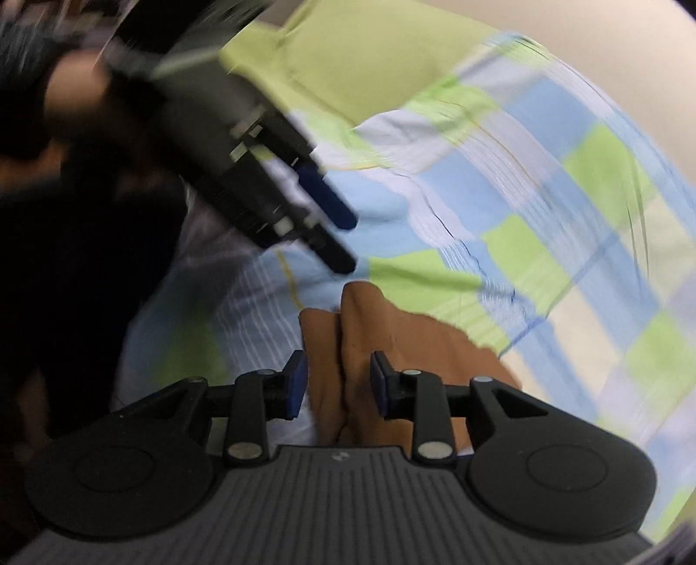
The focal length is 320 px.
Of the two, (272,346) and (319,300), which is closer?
(272,346)

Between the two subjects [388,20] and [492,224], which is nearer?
[492,224]

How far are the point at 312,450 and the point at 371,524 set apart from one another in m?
0.023

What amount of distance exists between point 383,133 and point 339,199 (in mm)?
405

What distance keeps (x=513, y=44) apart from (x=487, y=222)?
44.9 centimetres

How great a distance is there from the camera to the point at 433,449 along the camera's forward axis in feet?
0.189

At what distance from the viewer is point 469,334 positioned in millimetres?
304

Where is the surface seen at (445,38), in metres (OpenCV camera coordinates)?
(0.255, -0.588, 0.608)

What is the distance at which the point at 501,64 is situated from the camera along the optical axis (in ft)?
1.696

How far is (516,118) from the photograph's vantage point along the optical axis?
1.667ft

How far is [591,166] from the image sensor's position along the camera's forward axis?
0.438 metres

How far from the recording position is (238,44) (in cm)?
84.1

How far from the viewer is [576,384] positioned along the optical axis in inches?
12.98

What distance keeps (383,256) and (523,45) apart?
25.36 inches

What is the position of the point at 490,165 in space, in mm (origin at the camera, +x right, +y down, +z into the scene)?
(274, -207, 529)

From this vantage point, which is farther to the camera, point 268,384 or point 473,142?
point 473,142

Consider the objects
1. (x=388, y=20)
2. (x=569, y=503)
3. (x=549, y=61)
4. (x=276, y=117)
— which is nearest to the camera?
(x=569, y=503)

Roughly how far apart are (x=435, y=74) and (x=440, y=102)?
0.137 metres

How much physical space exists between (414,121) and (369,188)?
0.273m

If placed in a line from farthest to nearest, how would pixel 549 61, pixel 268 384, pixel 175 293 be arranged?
pixel 549 61 → pixel 175 293 → pixel 268 384

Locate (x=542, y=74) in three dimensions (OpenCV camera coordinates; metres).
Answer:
(0.413, -0.419, 0.473)

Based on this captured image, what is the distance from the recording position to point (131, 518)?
32 millimetres

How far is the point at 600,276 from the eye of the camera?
1.437ft
